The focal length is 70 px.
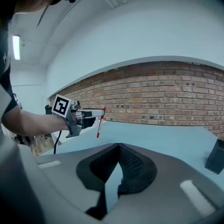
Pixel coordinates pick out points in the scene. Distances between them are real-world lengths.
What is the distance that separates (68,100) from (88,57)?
3.027 feet

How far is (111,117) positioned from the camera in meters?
0.87

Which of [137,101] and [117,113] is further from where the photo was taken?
[117,113]

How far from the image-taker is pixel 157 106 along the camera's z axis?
1.860 ft

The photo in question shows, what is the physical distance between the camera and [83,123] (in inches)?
10.71

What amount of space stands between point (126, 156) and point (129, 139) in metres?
0.40

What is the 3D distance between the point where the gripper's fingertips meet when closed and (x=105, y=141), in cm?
38.1

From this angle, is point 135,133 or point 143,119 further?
point 143,119

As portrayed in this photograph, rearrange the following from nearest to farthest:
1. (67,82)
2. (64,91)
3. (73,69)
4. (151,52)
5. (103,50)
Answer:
(151,52)
(103,50)
(73,69)
(67,82)
(64,91)

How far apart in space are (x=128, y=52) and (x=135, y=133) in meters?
0.75

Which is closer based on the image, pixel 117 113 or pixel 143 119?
pixel 143 119

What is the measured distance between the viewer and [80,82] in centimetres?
108.3

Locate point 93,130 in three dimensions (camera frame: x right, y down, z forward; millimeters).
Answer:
(-186, 184, 641)

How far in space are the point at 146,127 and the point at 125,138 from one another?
0.27 meters

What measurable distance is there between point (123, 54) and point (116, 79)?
296 mm

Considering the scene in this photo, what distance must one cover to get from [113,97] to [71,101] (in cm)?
63.6

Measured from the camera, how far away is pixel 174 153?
0.732ft

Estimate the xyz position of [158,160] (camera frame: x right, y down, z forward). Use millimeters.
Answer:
(49, 53, 52)

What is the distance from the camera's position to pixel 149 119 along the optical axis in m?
0.63

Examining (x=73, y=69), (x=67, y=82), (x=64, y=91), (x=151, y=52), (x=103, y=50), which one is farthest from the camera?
(x=64, y=91)

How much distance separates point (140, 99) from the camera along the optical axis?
64.4cm

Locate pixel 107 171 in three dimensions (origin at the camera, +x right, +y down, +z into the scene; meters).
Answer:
(-0.009, 0.085, 0.077)

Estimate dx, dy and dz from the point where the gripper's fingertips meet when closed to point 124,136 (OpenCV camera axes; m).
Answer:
(0.088, 0.138, 0.374)

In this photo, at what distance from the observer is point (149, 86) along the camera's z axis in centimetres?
57.3

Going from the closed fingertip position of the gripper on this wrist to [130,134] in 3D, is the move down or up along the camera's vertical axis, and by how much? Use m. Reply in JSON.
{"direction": "down", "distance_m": 0.132}

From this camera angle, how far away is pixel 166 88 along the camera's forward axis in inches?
19.30

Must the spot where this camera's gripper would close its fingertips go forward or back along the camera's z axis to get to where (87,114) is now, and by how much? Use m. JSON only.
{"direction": "forward", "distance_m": 0.121}
